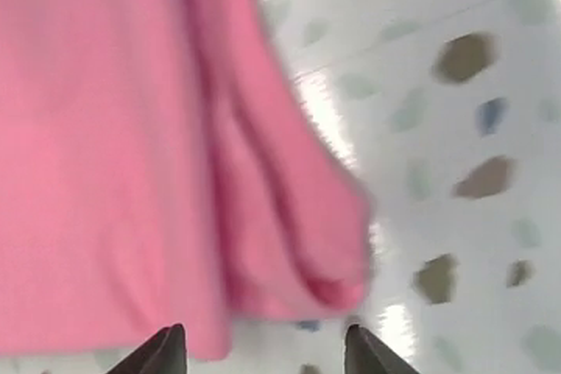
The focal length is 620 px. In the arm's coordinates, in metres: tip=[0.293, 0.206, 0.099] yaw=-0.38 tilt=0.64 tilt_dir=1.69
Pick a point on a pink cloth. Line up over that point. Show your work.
Pink cloth: pixel (75, 158)
Going straight down, the gripper lands at: (343, 248)
Gap right in the picture ≈ -0.102 m
Gap up in the picture ≈ 0.030 m
Picture right, in the arm's axes = (cos(yaw), sin(yaw)) = (cos(-0.38), sin(-0.38)) = (0.929, -0.371)
Picture up, in the arm's axes = (-sin(yaw), cos(yaw)) = (0.371, 0.929)
Move = gap right · picture right + gap up · picture up = -0.102 · (0.929, -0.371) + 0.030 · (0.371, 0.929) = (-0.084, 0.066) m
Target = tip + move = (0.293, 0.206) + (-0.084, 0.066) = (0.209, 0.272) m
Length of the move = √((-0.084)² + 0.066²) = 0.107 m
Lined up to begin with (within 0.02 m)? 0.107 ≥ 0.02, so no
